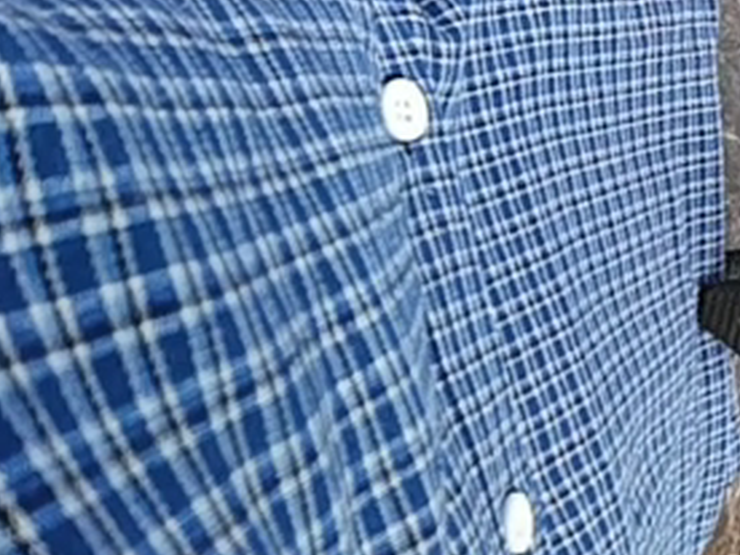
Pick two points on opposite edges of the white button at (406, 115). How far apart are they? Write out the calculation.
True span ~ 1.4 cm
Edges: (400, 77), (410, 141)
Apparent span = sqrt((410 - 400)**2 + (141 - 77)**2) = 65 px
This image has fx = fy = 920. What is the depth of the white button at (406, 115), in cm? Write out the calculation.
Depth = focal length * true span / apparent span = 920 * 1.4 / 65 = 19.8 cm
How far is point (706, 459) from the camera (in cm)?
28.5
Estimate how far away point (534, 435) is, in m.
0.210
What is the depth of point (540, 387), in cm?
21.3
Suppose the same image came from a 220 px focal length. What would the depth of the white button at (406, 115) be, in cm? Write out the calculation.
Depth = focal length * true span / apparent span = 220 * 1.4 / 65 = 4.7 cm
